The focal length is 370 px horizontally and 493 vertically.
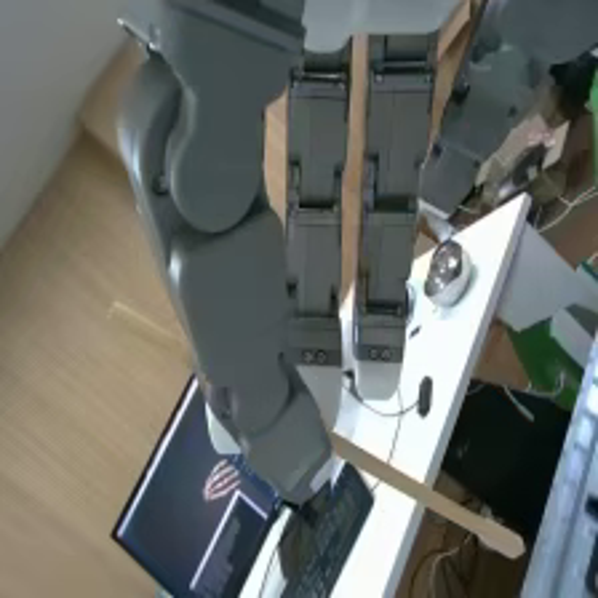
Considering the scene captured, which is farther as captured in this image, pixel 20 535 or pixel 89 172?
pixel 89 172

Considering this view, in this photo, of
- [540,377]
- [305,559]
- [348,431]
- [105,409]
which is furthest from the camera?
[105,409]

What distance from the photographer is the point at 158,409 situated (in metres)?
2.503

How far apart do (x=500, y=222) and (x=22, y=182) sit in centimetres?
274.1

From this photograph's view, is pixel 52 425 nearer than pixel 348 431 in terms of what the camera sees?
No

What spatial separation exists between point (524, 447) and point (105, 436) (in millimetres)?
2454

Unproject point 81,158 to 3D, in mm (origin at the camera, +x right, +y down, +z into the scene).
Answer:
(-1578, -746, 2585)

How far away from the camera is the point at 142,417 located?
2474 mm

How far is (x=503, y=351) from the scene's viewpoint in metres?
1.700

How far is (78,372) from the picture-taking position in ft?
7.941

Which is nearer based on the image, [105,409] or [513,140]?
[513,140]

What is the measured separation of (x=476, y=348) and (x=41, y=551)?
2730 millimetres

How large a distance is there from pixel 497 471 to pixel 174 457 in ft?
2.503

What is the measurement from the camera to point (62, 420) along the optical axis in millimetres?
2359

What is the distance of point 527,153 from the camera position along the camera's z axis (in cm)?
189.7

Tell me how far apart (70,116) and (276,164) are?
138.0 cm

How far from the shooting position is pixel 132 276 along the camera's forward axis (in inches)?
101.12

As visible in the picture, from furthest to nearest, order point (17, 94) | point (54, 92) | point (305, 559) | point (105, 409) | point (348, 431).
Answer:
1. point (105, 409)
2. point (54, 92)
3. point (17, 94)
4. point (348, 431)
5. point (305, 559)

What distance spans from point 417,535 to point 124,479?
6.111 ft

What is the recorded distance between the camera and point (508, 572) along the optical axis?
1.208 m

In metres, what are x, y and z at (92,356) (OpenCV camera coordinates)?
(-1.421, 0.299, 2.450)

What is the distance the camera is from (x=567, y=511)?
0.307m

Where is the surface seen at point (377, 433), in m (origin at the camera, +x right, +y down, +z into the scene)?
(0.165, 0.226, 0.804)
